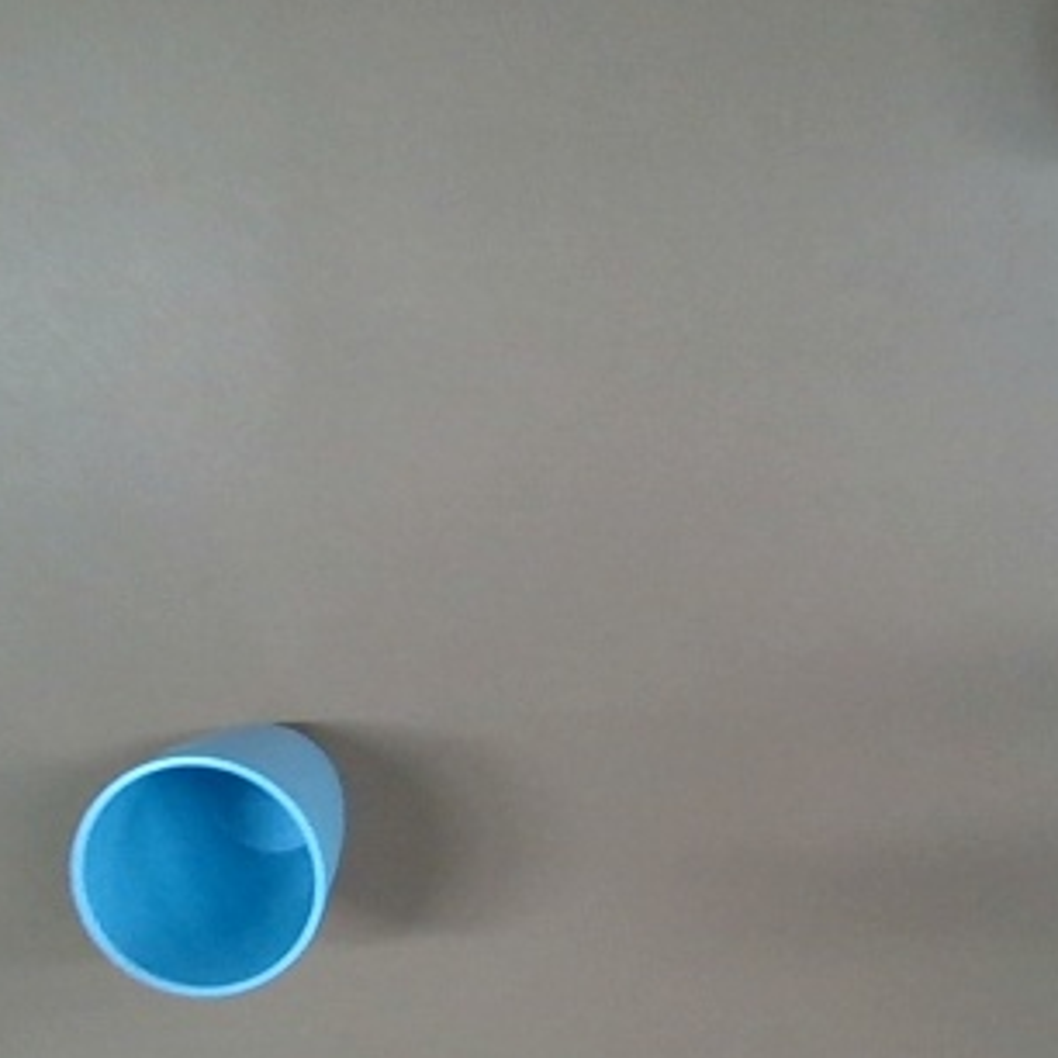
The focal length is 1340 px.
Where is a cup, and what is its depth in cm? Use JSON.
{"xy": [205, 855], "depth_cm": 49.0}
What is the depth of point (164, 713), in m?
0.51
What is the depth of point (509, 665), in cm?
51.0
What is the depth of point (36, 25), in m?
0.46
